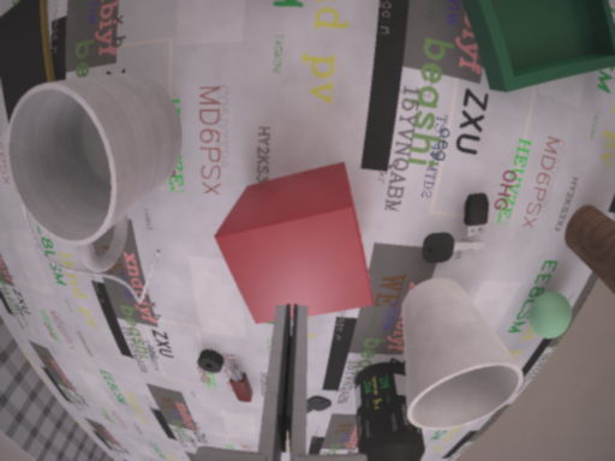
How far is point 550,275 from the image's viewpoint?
22.1 centimetres

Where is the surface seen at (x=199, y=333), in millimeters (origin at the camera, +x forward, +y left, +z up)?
(271, 101, -96)

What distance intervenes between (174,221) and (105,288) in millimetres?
123

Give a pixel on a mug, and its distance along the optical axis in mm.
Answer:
(77, 159), 180 mm

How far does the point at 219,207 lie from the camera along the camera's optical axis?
0.209 m

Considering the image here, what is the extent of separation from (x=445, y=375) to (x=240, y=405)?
0.274 metres

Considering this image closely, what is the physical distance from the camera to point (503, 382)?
0.542ft

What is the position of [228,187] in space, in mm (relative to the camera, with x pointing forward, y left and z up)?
(202, 52, 28)

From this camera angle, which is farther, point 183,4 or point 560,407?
point 560,407

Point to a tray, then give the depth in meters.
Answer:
(541,40), 0.136 meters

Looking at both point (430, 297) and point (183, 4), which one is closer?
point (183, 4)

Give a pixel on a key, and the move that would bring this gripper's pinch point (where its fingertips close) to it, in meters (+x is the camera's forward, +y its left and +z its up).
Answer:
(445, 246), offset (0.112, -0.103, 0.020)

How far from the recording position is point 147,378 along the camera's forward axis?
1.062ft

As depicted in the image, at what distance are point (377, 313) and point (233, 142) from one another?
6.76 inches

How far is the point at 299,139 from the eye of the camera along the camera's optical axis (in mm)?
185

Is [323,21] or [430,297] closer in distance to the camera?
[323,21]

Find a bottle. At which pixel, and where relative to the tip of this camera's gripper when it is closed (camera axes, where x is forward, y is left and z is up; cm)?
(386, 414), offset (12.7, -7.0, -12.2)

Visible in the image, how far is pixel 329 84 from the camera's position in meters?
0.168

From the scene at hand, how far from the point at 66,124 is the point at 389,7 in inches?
8.61

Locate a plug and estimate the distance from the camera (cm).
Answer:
[476,214], 19.0 cm

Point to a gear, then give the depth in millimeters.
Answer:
(210, 360), 271 millimeters

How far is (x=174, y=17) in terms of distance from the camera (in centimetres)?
14.9

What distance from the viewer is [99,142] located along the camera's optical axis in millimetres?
185
